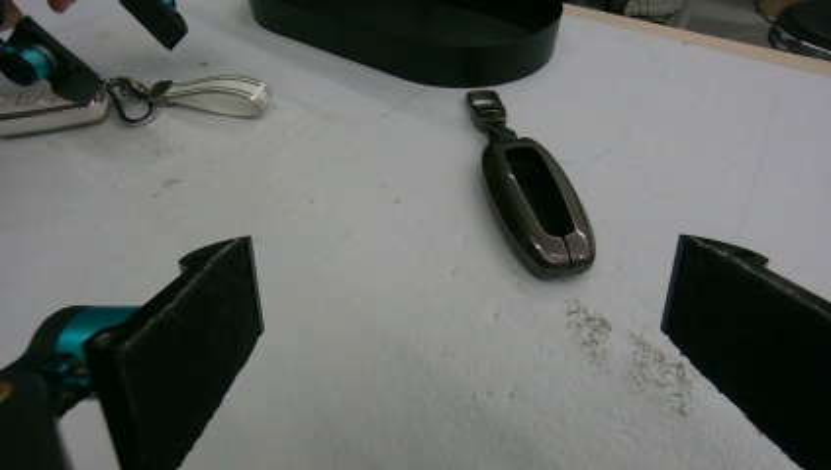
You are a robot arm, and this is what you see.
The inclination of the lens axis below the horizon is 47°.
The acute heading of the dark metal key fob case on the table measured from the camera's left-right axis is 82°.
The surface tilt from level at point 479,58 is 87°.
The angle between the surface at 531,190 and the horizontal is 10°.
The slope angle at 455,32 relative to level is 0°.
